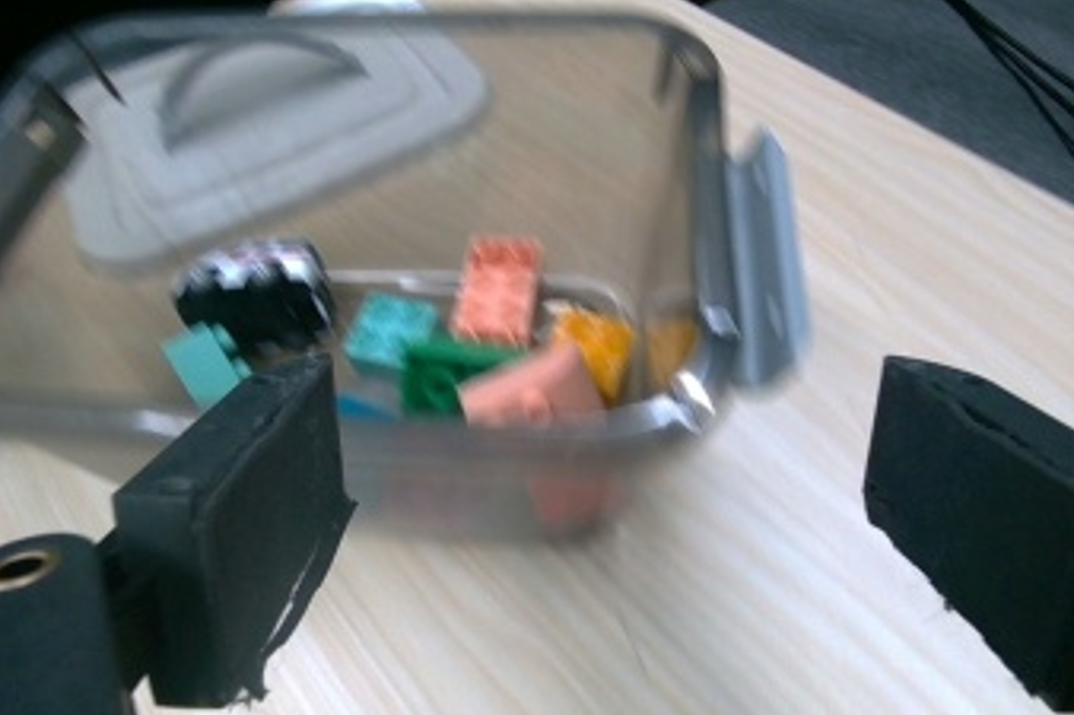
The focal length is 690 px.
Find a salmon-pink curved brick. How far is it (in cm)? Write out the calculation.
Position in the image: (503, 258)
Edge pixels: (463, 284), (535, 295)
Size in the image = sqrt((535 - 463)^2 + (295 - 284)^2) = 73 px
Physical size ≈ 3.3 cm
Depth = focal length * physical size / size in the image = 690 * 3.3 / 73 = 31.2 cm
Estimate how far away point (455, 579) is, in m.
0.262
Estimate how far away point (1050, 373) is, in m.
0.293
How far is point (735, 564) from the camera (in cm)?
25.9
